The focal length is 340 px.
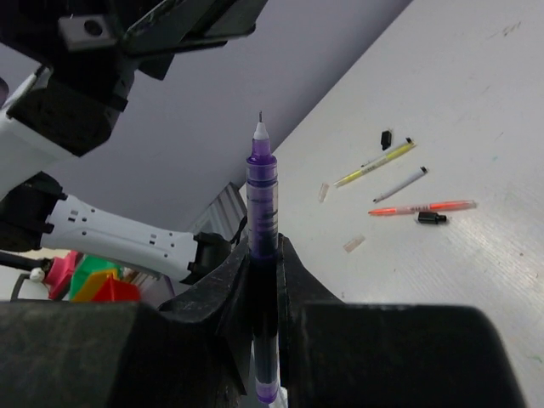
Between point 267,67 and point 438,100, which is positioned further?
point 267,67

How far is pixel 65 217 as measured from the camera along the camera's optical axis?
421 mm

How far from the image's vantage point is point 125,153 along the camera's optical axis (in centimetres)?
69.9

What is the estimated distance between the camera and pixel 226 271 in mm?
102

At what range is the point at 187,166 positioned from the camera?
2.510 feet

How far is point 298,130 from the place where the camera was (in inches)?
29.13

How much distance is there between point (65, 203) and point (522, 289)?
54.2 cm

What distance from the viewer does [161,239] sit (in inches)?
19.05

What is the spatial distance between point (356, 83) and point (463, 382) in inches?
27.90

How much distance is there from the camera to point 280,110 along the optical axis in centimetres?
76.7

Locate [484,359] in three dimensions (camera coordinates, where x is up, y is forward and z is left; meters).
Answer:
(-0.015, 0.032, -0.020)

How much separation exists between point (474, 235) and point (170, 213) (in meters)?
0.66

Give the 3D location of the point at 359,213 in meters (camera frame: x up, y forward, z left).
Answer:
(-0.018, 0.527, -0.127)

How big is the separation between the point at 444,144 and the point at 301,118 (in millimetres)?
389

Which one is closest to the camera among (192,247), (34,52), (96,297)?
(34,52)

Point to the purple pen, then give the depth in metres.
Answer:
(261, 178), 0.096 metres

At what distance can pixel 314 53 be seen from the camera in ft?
2.36

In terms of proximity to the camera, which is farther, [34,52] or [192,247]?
[192,247]
